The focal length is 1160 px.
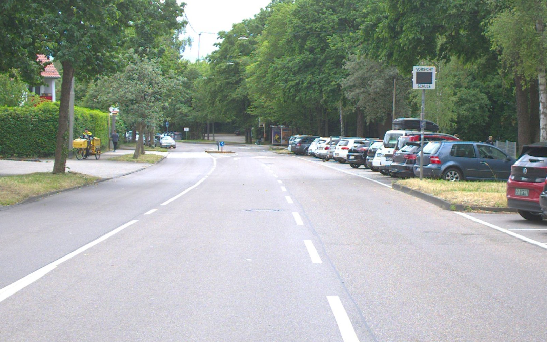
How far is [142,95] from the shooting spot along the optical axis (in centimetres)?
6366

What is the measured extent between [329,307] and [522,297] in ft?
6.70

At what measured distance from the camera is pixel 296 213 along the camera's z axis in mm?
22876

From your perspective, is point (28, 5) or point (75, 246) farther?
point (28, 5)

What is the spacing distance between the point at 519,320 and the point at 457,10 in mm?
28457

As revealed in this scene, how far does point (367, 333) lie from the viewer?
9084mm

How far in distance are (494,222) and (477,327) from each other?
1155cm

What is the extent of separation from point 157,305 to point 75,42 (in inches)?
946

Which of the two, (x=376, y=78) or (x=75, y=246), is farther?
(x=376, y=78)

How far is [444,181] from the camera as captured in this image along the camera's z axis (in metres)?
31.4

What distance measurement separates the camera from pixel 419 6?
38.0 metres

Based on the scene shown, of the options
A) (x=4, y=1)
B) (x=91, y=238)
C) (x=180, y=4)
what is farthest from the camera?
(x=180, y=4)

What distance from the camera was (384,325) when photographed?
31.4 ft

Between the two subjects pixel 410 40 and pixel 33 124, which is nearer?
pixel 410 40

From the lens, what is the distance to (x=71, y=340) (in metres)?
8.81

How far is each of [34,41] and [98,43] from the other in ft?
6.02

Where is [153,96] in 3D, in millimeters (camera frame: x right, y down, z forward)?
(-6905, -4212, 66535)

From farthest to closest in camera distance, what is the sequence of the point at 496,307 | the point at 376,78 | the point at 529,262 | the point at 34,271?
the point at 376,78, the point at 529,262, the point at 34,271, the point at 496,307

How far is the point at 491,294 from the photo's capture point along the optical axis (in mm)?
11602

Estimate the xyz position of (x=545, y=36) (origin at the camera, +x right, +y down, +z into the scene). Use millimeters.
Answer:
(6922, -3385, 29426)

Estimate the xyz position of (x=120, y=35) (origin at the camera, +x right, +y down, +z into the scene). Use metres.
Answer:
(-4.59, -4.04, 34.90)

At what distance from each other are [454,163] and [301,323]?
26.1m

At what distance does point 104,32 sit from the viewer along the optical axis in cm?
3408
